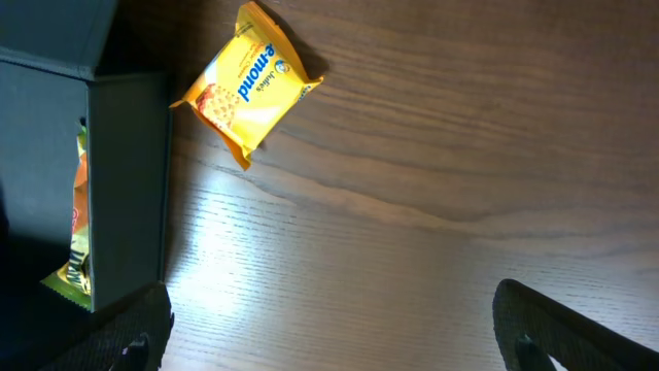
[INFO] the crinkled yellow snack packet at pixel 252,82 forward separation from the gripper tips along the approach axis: 13 cm
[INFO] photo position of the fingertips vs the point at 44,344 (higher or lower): higher
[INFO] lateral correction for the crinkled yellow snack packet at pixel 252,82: left
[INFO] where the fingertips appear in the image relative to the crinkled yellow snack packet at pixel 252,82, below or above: below
